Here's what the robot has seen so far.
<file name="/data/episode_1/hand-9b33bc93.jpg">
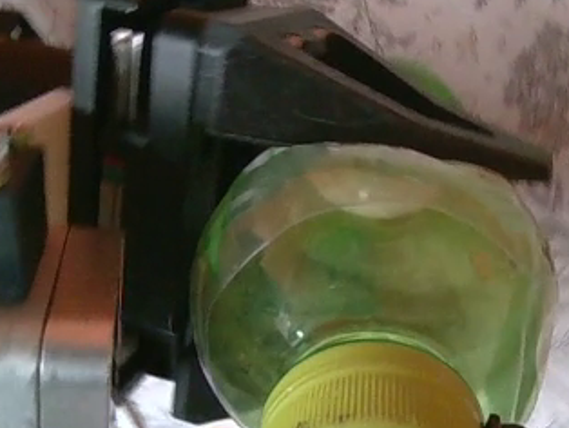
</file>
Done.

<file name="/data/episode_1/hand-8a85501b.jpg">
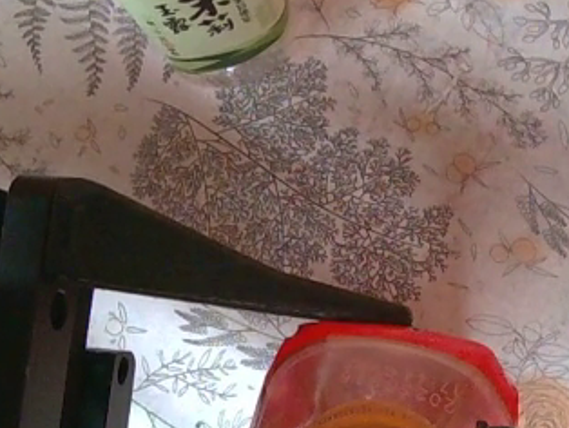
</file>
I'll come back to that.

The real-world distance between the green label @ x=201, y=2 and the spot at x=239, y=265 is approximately one hundred thirty-eight millimetres.
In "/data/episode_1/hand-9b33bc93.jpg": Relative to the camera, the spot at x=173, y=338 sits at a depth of one hundred sixty-seven millimetres.
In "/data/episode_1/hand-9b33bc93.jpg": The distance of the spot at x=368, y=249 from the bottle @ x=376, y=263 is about three millimetres.
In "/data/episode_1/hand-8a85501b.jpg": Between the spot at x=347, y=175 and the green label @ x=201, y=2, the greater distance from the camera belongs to the spot at x=347, y=175.
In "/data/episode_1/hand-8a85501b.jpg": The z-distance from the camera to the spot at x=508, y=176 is three hundred sixteen millimetres.
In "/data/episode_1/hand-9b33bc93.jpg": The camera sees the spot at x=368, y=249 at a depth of one hundred eleven millimetres.
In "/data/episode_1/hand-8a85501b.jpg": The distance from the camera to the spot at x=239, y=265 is one hundred forty-nine millimetres.
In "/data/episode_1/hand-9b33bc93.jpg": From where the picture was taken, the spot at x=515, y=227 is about one hundred eighteen millimetres away.
